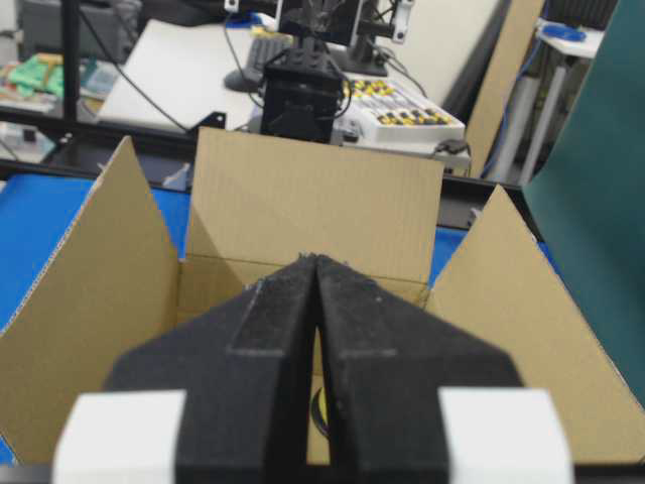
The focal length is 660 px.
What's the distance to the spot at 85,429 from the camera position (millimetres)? The depth is 79 millimetres.
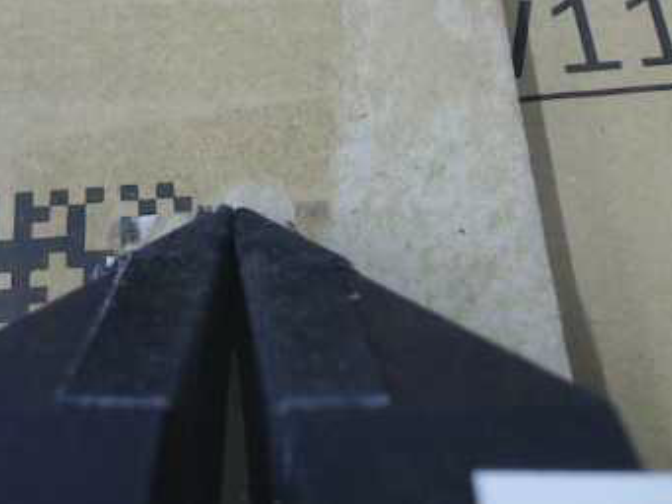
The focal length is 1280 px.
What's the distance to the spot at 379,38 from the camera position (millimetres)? The depth is 186 millimetres.
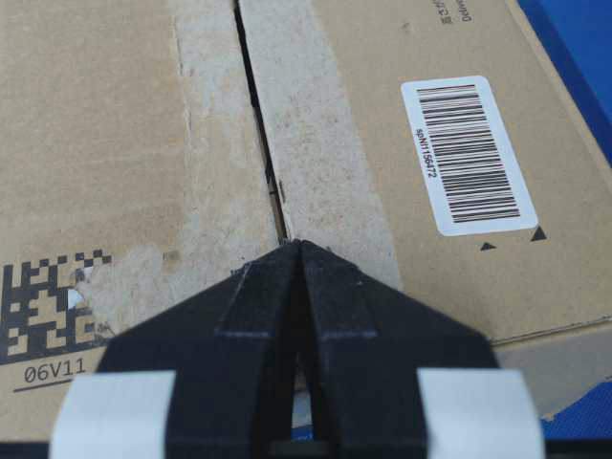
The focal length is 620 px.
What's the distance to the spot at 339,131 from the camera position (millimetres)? The depth is 192 millimetres.
